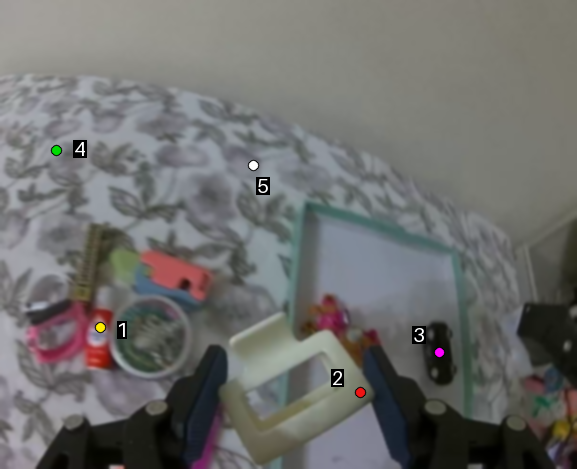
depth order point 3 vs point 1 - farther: Point 3.
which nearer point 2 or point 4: Point 2.
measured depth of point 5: 0.365 m.
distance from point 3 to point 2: 0.241 m.
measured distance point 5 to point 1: 0.258 m.
